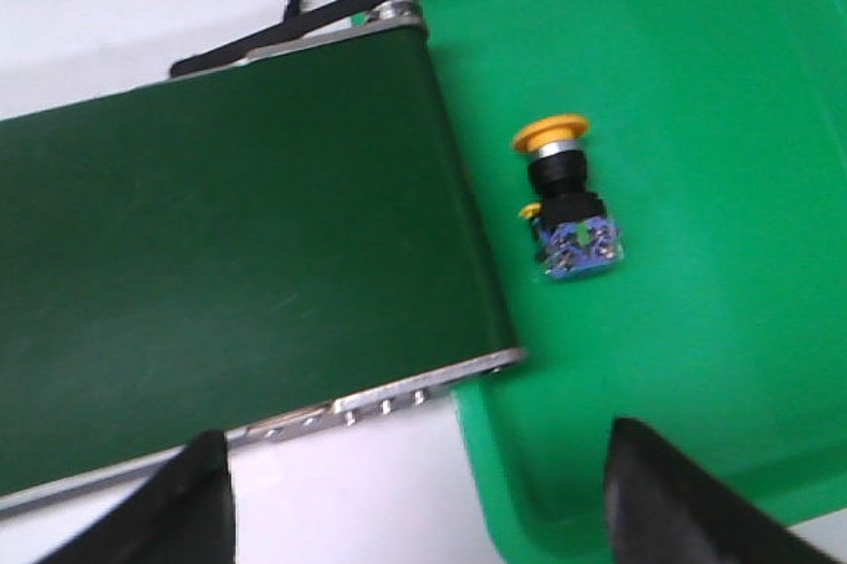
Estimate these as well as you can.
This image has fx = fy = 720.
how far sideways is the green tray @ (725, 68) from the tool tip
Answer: Looks like 16.4 cm right.
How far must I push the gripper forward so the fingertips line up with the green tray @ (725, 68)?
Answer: Around 31.9 cm forward.
